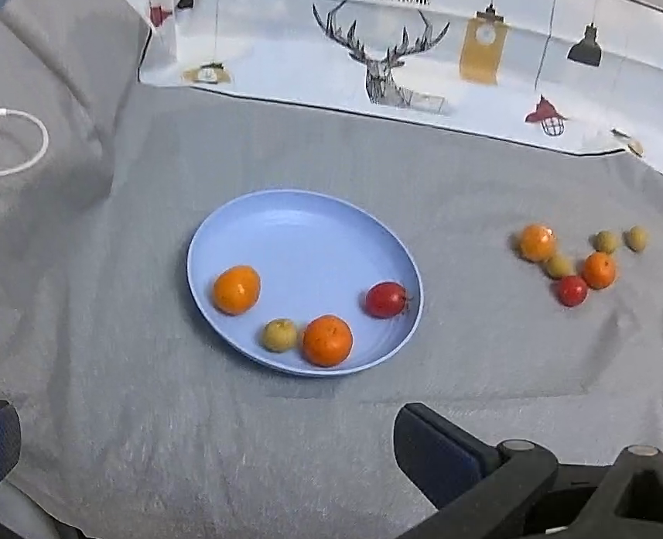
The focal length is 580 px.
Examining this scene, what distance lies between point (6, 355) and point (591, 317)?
1.616 feet

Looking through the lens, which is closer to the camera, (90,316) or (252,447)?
(252,447)

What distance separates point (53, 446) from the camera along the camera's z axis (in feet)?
0.99

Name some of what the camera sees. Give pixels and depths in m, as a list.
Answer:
- blue plate (305, 224): 0.506 m
- grey-sheeted bed (151, 448): 0.347 m

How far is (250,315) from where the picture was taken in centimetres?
43.0

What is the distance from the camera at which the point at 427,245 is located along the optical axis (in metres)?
0.54

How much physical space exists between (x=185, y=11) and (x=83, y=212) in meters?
0.39

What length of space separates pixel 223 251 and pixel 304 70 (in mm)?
342

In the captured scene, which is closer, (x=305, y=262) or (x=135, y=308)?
(x=135, y=308)

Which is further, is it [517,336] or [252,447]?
[517,336]

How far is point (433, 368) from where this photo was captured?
0.44m

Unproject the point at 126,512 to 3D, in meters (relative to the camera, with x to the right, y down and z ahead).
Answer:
(-0.121, 0.151, 0.317)

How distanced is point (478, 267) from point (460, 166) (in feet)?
0.49

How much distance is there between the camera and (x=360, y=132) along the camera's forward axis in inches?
25.07

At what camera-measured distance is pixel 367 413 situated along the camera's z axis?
402 mm

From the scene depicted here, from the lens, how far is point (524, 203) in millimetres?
613

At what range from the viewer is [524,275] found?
21.16 inches

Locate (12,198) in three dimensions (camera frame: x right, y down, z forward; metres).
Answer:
(-0.189, -0.043, 0.304)
